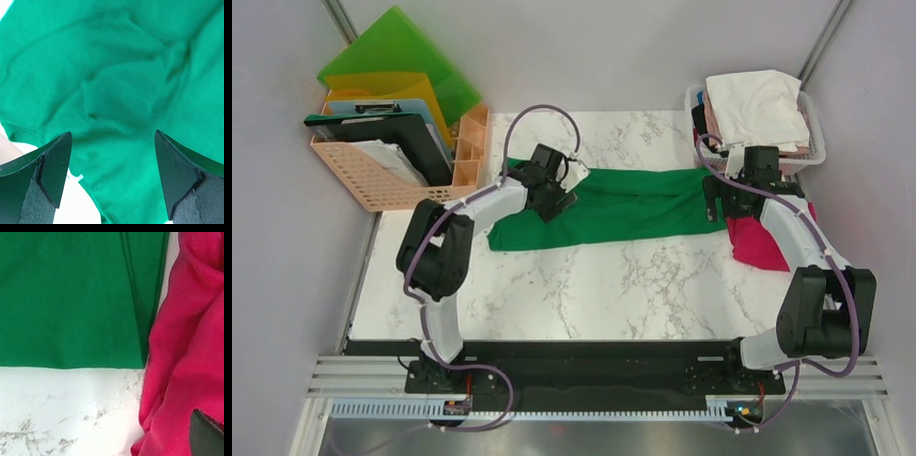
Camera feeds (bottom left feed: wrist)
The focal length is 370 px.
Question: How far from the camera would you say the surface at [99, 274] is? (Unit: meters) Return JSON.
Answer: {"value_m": 0.231}

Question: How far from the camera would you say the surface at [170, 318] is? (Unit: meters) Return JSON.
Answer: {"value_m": 0.228}

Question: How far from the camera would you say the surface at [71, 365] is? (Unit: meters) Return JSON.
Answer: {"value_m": 0.238}

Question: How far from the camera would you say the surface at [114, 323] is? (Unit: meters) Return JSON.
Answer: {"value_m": 0.234}

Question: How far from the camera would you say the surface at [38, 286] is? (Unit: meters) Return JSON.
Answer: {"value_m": 0.229}

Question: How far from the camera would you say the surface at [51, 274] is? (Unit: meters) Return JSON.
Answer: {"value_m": 0.228}

